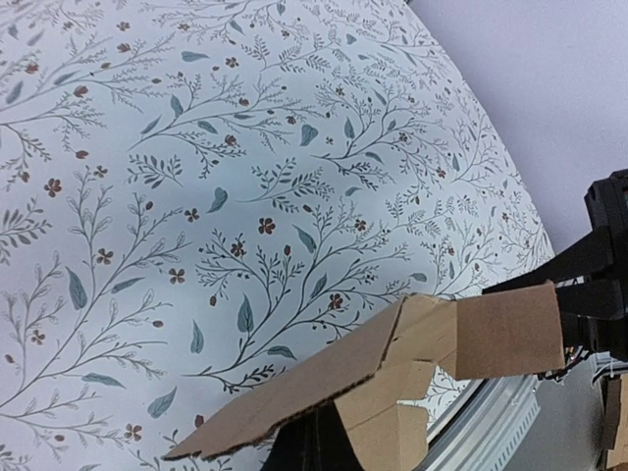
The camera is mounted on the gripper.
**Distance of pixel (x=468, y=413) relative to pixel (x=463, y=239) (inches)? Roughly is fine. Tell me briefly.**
The distance separating pixel (x=463, y=239) and pixel (x=468, y=413) is roughly 9 inches.

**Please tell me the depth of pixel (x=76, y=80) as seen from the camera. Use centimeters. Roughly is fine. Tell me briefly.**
Pixel (x=76, y=80) appears at a camera distance of 26 centimeters.

